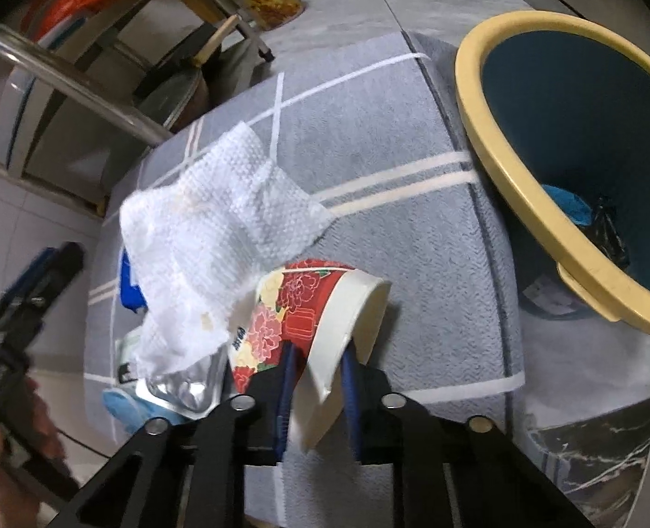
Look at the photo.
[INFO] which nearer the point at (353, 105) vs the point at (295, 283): The point at (295, 283).
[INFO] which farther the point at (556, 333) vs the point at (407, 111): The point at (556, 333).
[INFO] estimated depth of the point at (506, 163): 10.6 cm.
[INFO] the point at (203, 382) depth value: 16.6 cm.
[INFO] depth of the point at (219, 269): 15.0 cm.
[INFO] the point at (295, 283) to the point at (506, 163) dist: 11.6 cm.
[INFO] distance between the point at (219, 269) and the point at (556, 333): 38.1 cm.
